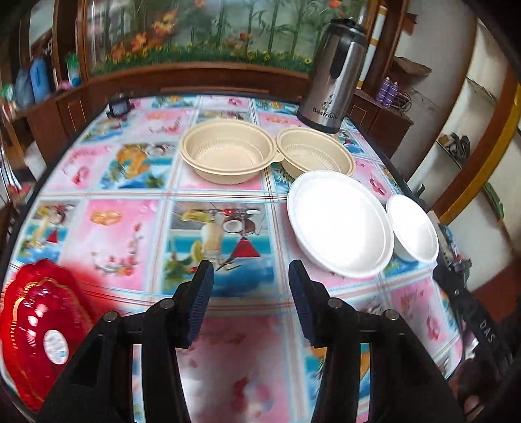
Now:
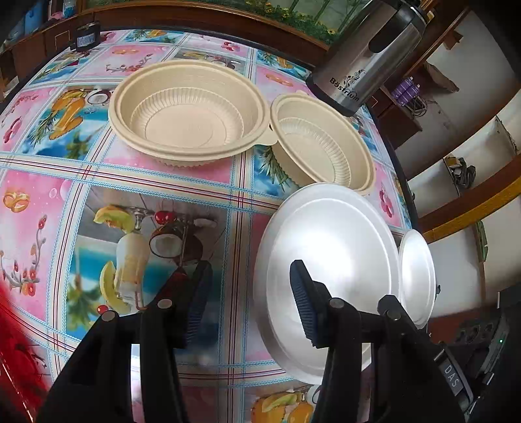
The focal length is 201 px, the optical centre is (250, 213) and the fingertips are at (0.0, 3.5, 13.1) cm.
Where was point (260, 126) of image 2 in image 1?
[272, 152]
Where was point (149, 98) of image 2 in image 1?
[198, 147]
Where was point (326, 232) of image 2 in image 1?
[324, 200]
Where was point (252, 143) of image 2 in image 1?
[269, 162]
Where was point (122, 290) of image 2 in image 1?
[208, 255]
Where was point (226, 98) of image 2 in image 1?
[246, 140]
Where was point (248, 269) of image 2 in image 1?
[285, 234]
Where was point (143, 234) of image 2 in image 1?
[217, 222]
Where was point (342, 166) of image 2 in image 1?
[333, 167]
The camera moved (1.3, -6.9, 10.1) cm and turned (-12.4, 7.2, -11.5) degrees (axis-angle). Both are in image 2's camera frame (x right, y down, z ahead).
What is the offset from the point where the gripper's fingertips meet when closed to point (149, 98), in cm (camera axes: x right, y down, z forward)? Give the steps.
In image 1: (198, 147)
Lens distortion: too large to triangulate
Estimated depth ≈ 16.8 cm
Right of the camera ≈ -10.6 cm
Down from the camera ≈ -12.1 cm
From the fingertips = (right, down, depth) - fingertips = (-10.6, -12.1, 16.8) - (0.0, 3.5, 13.1) = (-10.6, -15.6, 3.7) cm
Would closing now pinch that exact spot? no
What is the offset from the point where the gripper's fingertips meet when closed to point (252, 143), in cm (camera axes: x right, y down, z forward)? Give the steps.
In image 1: (269, 162)
Lens distortion: small
Without the rotation = (269, 162) rotated by (12.4, -7.2, 11.5) degrees = (259, 116)
Parallax in y = 116 - 143 = -27 px
Pixels from centre = 116 - 213 = -97 px
Depth = (focal length * move down - pixels from centre * move ahead) / parallax = (201 * (-6.9) - (-97) * 10.1) / (-27) = (-1386.9 - (-979.7)) / (-27) = -407.2 / (-27) = 15.1 cm
Right of the camera ≈ 0.2 cm
Down from the camera ≈ -5.5 cm
From the fingertips = (right, down, depth) - fingertips = (0.2, -5.5, 15.1) - (0.0, 3.5, 13.1) = (0.2, -9.0, 2.0) cm
Would closing now pinch that exact spot? no
